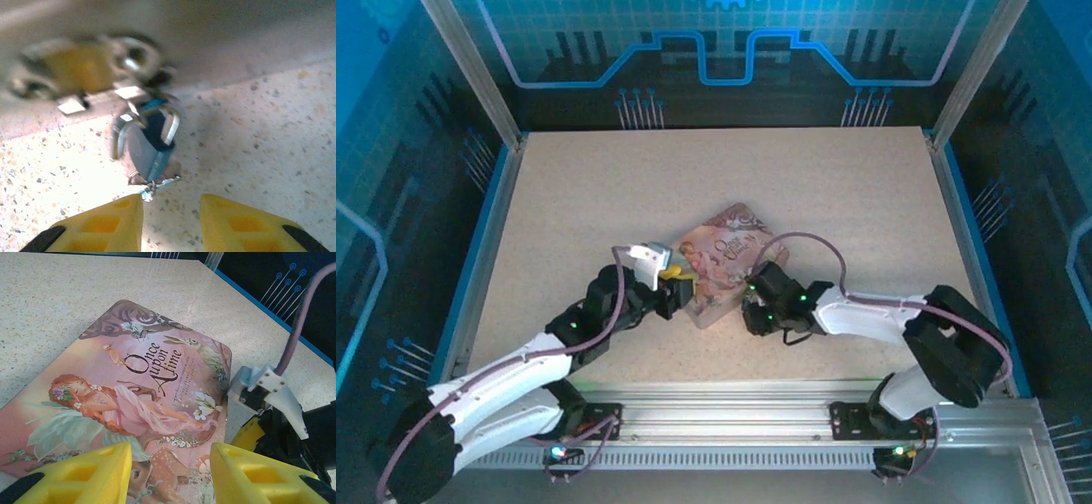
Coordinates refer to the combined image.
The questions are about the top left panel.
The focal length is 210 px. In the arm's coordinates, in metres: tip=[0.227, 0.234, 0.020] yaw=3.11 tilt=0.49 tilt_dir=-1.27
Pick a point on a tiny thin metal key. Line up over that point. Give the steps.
Tiny thin metal key: pixel (168, 181)
Where the gripper would land: (176, 196)
Error right in the picture ≈ -0.004 m
Error up in the picture ≈ 0.008 m
Picture right, in the arm's axes = (cos(yaw), sin(yaw)) = (cos(3.11), sin(3.11)) = (-1.000, 0.032)
Picture up, in the arm's axes = (-sin(yaw), cos(yaw)) = (-0.032, -1.000)
Move = error right × picture right + error up × picture up = -0.004 × (-1.000, 0.032) + 0.008 × (-0.032, -1.000) = (0.004, -0.008) m
Target = tip + move = (0.227, 0.234) + (0.004, -0.008) = (0.231, 0.226) m
Length of the move = √(0.004² + (-0.008)²) = 0.009 m
Lined up already (within 0.02 m)? 0.009 < 0.02, so yes
